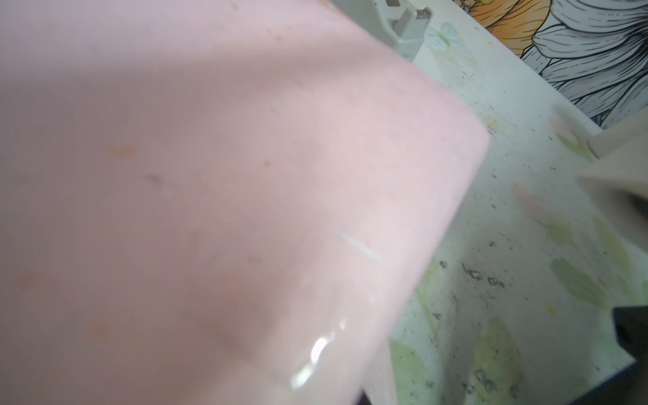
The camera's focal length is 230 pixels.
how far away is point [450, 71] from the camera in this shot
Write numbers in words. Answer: Twenty-eight centimetres.
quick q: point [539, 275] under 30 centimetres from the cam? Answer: Yep.
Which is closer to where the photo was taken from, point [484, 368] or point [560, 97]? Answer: Point [484, 368].
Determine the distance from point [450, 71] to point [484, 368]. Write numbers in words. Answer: Twenty-nine centimetres.
